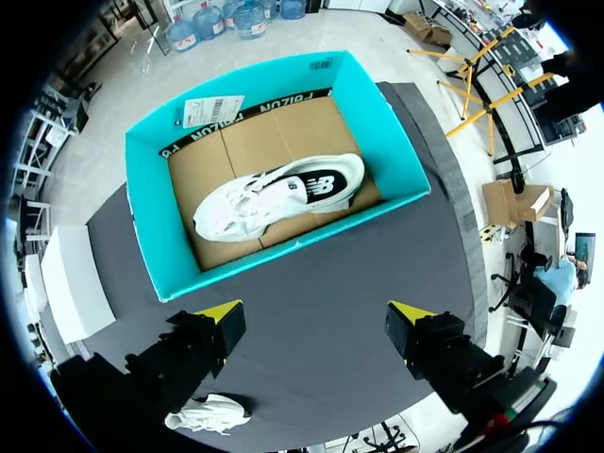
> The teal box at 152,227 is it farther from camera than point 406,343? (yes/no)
yes
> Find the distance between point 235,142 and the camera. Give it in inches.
about 13.7 inches
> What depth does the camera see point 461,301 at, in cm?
about 43.1 centimeters
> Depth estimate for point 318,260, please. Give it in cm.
about 37.5 centimeters
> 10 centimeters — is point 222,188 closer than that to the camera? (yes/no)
no
